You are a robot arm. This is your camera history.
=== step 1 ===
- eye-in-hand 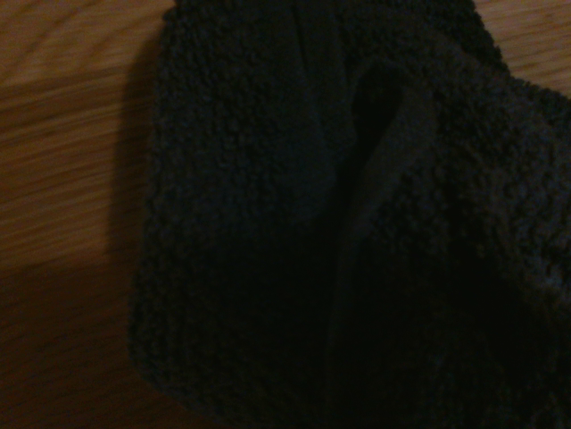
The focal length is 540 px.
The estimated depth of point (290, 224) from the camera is 14.2 cm.
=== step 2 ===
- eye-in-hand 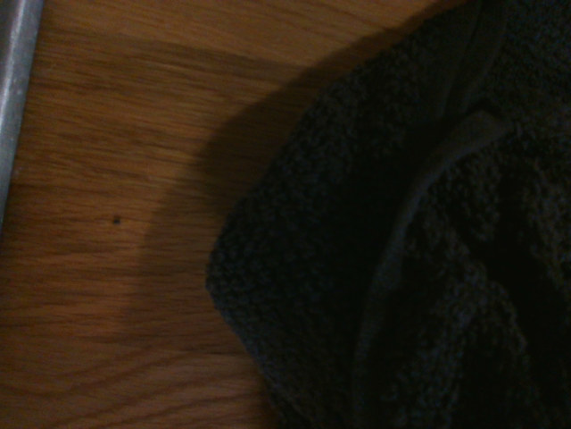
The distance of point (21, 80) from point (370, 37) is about 11.8 cm.
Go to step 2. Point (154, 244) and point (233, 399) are 5.7 cm apart.
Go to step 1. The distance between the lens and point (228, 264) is 13.6 cm.
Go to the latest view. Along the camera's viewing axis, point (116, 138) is 18.1 cm out.
